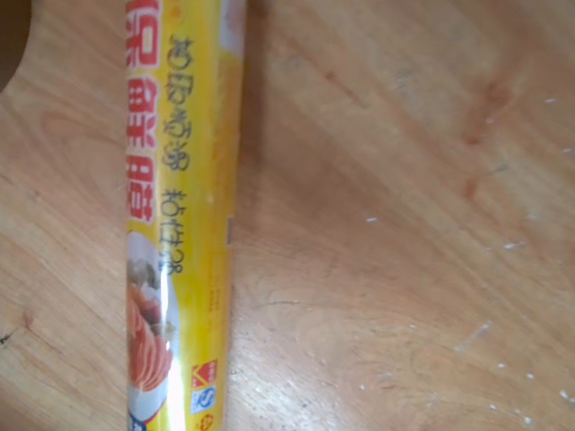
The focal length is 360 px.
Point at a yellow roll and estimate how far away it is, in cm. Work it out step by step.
Position in the image: (181, 226)
Opposite edges: (126, 268), (229, 270)
Size in the image = √((229 − 126)² + (270 − 268)²) = 103 px
Physical size ≈ 3.7 cm
Depth = focal length × physical size ÷ size in the image = 360 × 3.7 ÷ 103 = 12.9 cm
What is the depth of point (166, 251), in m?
0.123
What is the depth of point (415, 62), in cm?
14.7
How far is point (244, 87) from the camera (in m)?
0.148
